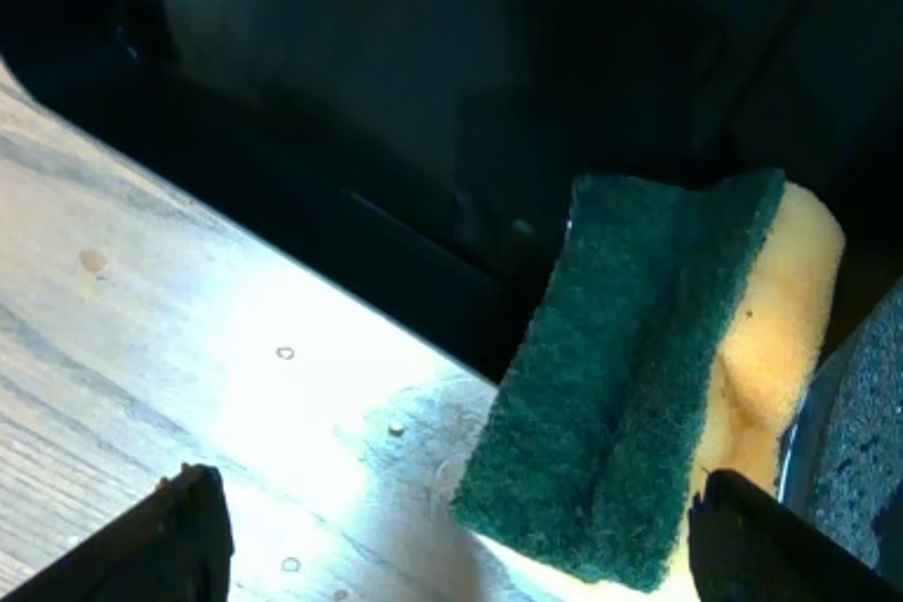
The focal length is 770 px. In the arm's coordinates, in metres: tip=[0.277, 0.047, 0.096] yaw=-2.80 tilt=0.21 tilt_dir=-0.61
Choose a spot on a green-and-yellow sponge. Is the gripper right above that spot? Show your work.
Green-and-yellow sponge: at (645, 382)
Spot straight below the gripper: (507, 254)
Error right in the image ~ 0.030 m
Error up in the image ~ -0.006 m
Image right, in the arm's axes = (cos(yaw), sin(yaw)) = (cos(-2.80), sin(-2.80)) = (-0.942, -0.335)
Image up, in the arm's axes = (-sin(yaw), cos(yaw)) = (0.335, -0.942)
Move = error right * image right + error up * image up = 0.030 * (-0.942, -0.335) + (-0.006) * (0.335, -0.942) = (-0.030, -0.004) m
Goal = tip + move = (0.277, 0.047) + (-0.030, -0.004) = (0.247, 0.043) m
Length of the move = sqrt((-0.030)**2 + (-0.004)**2) = 0.030 m
Lined up (within 0.02 m)? 0.030 >= 0.02, so no
